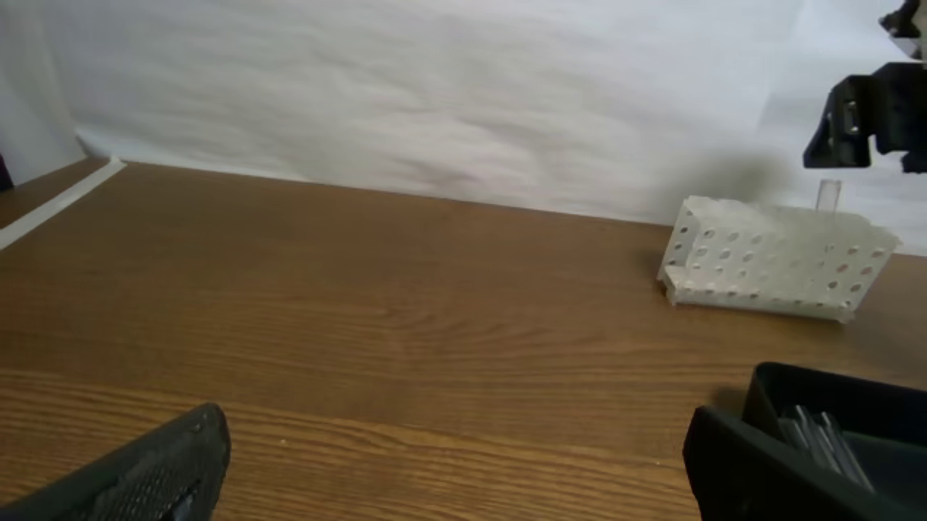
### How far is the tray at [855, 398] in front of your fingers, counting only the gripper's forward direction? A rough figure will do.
0.20 m

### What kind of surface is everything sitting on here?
Everything is on a brown tabletop with a visible wood grain.

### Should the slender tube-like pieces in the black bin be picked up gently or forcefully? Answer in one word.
Gently

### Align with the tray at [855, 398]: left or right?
right

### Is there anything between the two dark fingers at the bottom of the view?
No, the two fingers are spread wide apart and nothing is gripped between them.

